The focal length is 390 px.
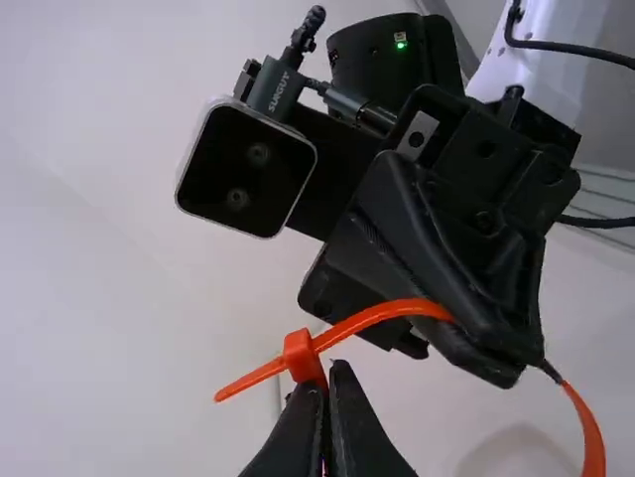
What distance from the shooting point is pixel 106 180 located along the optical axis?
31.11 inches

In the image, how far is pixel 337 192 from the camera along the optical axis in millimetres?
162

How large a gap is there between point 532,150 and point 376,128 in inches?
2.66

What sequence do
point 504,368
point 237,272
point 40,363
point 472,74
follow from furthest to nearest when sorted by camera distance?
point 237,272, point 472,74, point 40,363, point 504,368

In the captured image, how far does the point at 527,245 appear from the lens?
122 mm

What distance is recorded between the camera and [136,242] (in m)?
0.84

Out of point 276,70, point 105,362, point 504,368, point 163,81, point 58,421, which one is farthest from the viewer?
point 163,81

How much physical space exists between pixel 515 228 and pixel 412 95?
0.06 m

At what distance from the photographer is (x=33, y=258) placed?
1.917ft

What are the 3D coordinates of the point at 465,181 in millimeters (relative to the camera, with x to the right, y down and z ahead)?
(52, -23, 144)

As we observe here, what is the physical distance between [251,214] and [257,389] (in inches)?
31.30

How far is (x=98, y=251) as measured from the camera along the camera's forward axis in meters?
0.73

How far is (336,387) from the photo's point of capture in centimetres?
7.7

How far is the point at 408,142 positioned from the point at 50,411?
1.686ft

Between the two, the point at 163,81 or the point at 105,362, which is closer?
the point at 105,362

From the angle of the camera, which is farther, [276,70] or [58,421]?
[58,421]

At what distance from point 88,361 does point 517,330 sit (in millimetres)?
609

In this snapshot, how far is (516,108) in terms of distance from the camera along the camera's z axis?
225 mm

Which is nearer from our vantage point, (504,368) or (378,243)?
(504,368)

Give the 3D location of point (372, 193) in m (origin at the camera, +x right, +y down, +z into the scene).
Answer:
(0.015, -0.016, 0.128)

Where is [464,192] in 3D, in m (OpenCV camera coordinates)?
(0.048, -0.017, 0.134)

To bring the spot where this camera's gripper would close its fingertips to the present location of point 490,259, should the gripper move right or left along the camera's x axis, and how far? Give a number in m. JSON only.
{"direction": "right", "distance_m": 0.054}

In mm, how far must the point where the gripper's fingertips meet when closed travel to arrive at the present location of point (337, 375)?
14

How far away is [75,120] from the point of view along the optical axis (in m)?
0.74

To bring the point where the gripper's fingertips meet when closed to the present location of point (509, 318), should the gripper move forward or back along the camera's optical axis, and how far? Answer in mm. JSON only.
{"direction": "back", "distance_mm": 17}

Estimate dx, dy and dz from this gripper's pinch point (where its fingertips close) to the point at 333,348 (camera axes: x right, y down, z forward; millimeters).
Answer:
(17, 208, 794)

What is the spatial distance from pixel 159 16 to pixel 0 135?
37.4 cm
